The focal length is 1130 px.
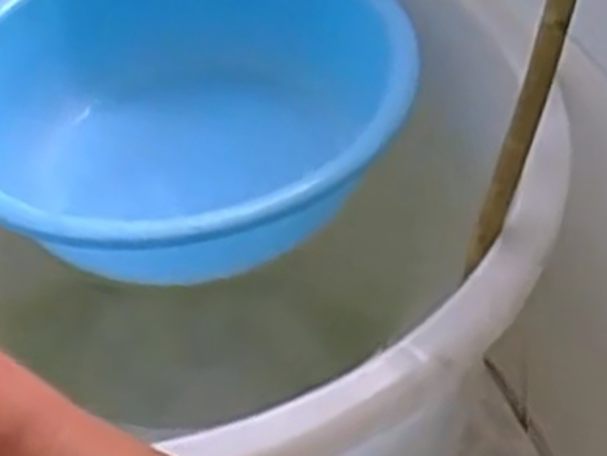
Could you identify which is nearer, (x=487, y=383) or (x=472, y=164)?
(x=472, y=164)

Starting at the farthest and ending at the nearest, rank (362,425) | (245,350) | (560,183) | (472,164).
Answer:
1. (245,350)
2. (472,164)
3. (560,183)
4. (362,425)

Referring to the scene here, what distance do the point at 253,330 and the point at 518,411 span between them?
0.28 meters

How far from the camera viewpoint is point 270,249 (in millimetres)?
726

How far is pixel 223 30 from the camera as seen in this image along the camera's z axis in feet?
2.98

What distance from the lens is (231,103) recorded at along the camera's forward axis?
924mm

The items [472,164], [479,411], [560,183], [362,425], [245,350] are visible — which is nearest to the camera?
[362,425]

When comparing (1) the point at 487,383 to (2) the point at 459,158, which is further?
(1) the point at 487,383

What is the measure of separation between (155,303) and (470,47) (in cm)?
36.2

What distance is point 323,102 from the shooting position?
907 mm

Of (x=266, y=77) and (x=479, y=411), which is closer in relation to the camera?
(x=266, y=77)

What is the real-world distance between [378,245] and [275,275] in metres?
0.10

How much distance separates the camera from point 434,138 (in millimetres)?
869

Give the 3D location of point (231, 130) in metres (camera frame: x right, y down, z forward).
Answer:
(-0.059, -0.080, 0.927)

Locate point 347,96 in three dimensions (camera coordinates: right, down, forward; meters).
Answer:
(0.035, -0.105, 0.900)

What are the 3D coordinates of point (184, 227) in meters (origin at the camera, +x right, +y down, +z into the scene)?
(-0.072, -0.001, 0.690)

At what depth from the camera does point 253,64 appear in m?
0.91

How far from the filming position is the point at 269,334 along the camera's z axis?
949mm

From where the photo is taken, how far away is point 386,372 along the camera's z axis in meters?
0.59

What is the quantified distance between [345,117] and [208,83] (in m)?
0.12

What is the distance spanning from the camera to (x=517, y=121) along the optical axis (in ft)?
1.97

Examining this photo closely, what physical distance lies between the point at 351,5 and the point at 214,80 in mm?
131

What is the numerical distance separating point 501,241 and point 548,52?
0.12 meters
